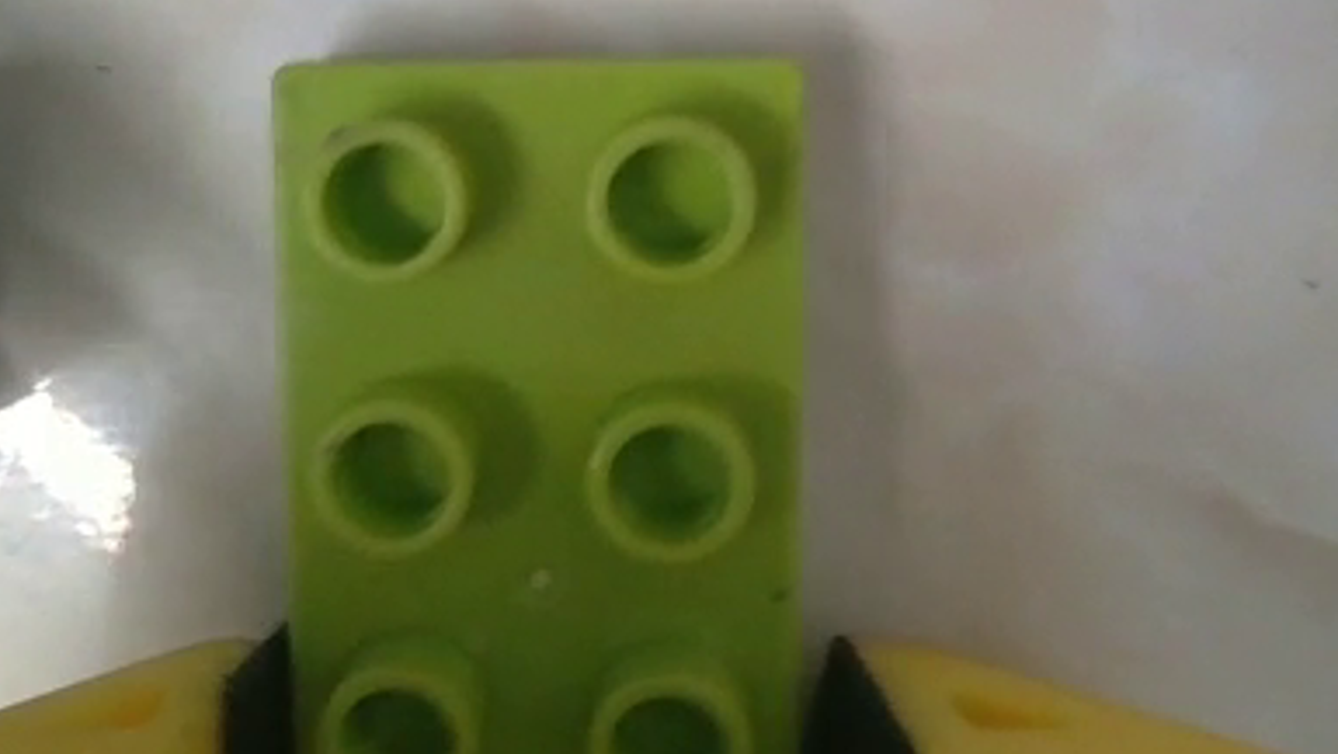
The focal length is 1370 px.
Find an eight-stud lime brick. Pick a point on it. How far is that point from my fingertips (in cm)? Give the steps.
Where the fingertips would meet: pixel (562, 708), depth ≈ 9.3 cm
Eight-stud lime brick: pixel (540, 255), depth ≈ 7.9 cm
Ahead = object depth - fingertip depth = 7.9 - 9.3 = -1.4 cm
Right of the fingertips ≈ -0.1 cm
Down from the fingertips ≈ -3.2 cm
Straight-line distance = √(ahead² + right² + down²) = √((-1.4)² + (-0.1)² + (-3.2)²) = 3.5 cm
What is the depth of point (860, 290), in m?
0.09
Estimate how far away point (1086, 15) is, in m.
0.09
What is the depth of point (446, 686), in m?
0.08
